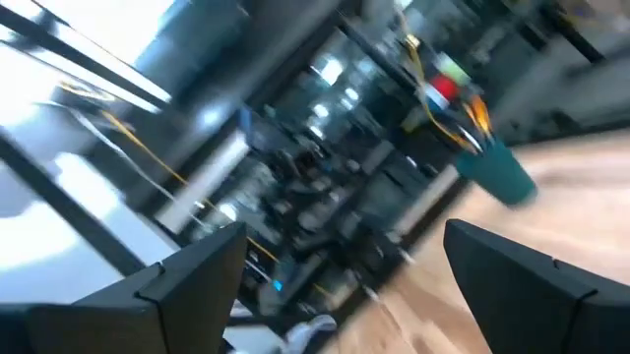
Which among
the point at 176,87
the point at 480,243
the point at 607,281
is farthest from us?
the point at 176,87

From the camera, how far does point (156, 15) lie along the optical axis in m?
3.144

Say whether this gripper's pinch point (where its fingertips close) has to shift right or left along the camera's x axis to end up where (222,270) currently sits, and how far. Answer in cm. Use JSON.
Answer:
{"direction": "left", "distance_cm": 3.7}

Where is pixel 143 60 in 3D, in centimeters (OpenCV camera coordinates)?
(-188.6, -123.0, 335.1)

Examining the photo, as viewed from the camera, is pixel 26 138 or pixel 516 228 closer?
pixel 516 228

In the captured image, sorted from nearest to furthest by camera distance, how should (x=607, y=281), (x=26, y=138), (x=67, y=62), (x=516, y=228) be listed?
(x=607, y=281) → (x=516, y=228) → (x=67, y=62) → (x=26, y=138)

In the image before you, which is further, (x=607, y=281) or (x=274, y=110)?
(x=274, y=110)

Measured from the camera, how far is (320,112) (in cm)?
398.9

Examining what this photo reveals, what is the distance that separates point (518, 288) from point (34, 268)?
294.7 cm

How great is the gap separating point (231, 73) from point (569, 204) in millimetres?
3743

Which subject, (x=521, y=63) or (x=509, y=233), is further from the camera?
(x=521, y=63)

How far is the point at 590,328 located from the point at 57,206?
0.916 m

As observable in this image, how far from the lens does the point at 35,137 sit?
2676 mm

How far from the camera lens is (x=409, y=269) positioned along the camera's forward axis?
0.636 m

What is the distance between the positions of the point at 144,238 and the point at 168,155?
97.7 centimetres

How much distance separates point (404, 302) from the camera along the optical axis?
56.1 centimetres

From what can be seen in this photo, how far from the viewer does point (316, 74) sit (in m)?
4.014

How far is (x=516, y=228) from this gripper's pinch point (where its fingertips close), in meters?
0.451

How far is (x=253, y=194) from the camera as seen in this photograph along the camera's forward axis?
3.834m

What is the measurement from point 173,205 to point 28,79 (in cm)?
198.9

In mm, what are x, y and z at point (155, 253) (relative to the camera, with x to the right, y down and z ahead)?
(-1877, 868, 3580)

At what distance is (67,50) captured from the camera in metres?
2.045

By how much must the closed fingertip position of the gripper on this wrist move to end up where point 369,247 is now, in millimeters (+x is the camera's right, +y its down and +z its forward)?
(96, 137, 592)

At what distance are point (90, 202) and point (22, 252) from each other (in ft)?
5.052

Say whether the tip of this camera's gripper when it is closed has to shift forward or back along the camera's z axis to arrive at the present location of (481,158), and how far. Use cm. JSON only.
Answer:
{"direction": "forward", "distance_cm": 36.4}

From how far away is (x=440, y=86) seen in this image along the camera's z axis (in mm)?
2315

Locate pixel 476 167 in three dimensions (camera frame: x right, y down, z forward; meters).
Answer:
(0.237, -0.013, 0.484)
